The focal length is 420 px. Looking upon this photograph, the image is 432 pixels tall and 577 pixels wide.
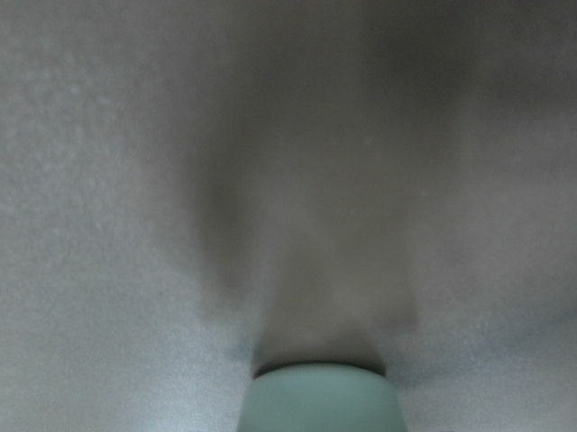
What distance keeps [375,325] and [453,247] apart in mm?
41

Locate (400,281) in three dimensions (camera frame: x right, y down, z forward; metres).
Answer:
(0.027, 0.015, 0.100)

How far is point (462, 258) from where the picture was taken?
0.092 m

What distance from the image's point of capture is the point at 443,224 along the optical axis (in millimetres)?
82

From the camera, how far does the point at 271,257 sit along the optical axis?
0.092 m

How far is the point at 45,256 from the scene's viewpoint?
3.60 inches

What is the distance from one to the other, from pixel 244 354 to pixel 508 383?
4.09 inches

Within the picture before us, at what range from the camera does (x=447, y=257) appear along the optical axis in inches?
3.62

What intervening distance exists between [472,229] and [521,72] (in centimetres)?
3.6

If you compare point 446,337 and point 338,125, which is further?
point 446,337

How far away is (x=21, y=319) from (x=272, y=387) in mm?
78

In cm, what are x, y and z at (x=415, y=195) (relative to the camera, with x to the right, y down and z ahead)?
(2.3, -0.4, 7.6)

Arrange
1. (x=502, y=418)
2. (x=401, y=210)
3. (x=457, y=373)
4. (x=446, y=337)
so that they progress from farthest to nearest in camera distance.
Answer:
(x=502, y=418)
(x=457, y=373)
(x=446, y=337)
(x=401, y=210)

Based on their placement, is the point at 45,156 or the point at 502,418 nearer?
the point at 45,156

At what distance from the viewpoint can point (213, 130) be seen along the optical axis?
0.064 m

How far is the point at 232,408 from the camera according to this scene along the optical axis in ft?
0.620

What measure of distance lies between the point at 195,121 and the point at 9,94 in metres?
0.026

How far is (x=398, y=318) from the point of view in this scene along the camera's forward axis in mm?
116

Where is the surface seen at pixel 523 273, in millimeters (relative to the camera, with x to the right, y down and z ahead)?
(54, 13, 97)

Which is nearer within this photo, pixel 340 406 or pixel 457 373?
pixel 340 406

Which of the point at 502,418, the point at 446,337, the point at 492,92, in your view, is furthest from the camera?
the point at 502,418

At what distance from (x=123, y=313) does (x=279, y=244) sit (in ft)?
0.178

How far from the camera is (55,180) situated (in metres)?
0.073
